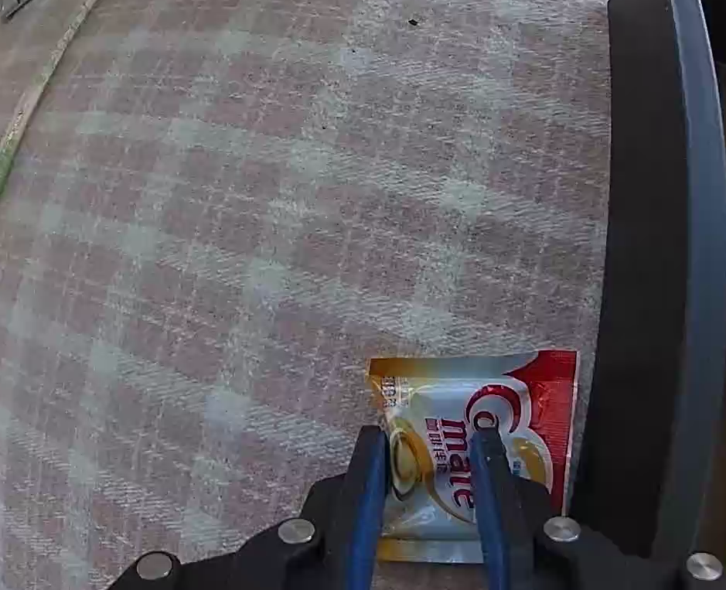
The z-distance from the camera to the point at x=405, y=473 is 12.0 centimetres.
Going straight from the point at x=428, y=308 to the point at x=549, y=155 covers 6.2 centimetres.
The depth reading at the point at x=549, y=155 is 13.6 centimetres.
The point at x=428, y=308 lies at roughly 13.2 centimetres from the camera.
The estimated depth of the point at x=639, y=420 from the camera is 9.0 centimetres.
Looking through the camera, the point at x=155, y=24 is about 16.4 centimetres away.
